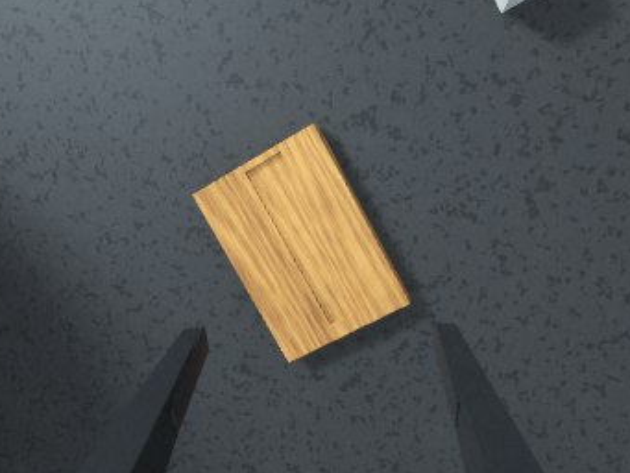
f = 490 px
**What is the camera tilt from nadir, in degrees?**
14°

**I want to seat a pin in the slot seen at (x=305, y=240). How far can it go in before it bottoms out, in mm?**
4 millimetres

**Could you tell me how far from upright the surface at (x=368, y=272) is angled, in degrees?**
90°

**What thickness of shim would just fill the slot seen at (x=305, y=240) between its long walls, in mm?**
38 millimetres

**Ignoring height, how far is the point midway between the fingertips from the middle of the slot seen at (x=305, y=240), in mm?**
67 millimetres

